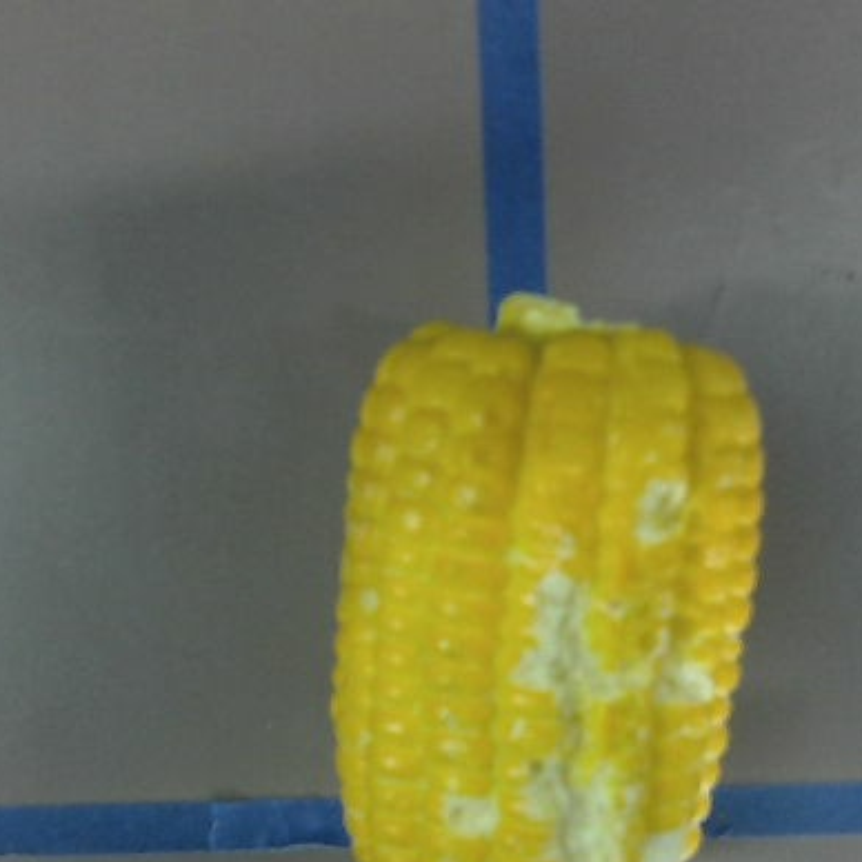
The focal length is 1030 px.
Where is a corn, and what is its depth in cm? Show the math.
Pixel: (558, 472)
Edge pixels: (335, 667), (727, 701)
Size in the image = sqrt((727 - 335)^2 + (701 - 667)^2) = 393 px
Actual size ≈ 4.6 cm
Distance from the camera = focal length * actual size / size in the image = 1030 * 4.6 / 393 = 12.1 cm
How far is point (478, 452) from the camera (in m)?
0.112
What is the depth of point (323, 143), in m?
0.174
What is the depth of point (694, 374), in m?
0.116
